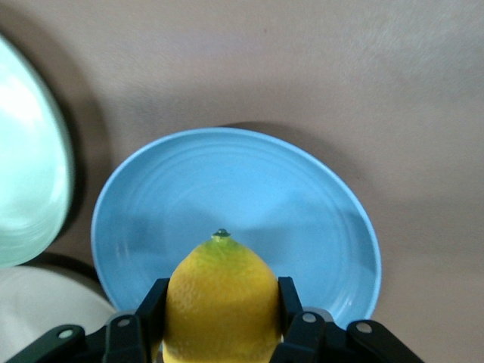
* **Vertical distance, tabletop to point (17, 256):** 2.3 cm.
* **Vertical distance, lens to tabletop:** 18.4 cm.
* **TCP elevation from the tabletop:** 5.5 cm.
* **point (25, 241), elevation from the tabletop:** 1.8 cm.
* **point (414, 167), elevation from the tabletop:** 0.0 cm.
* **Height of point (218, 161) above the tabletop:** 1.6 cm.
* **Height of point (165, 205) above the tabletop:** 1.6 cm.
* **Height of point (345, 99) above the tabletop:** 0.0 cm.
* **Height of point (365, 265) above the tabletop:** 2.2 cm.
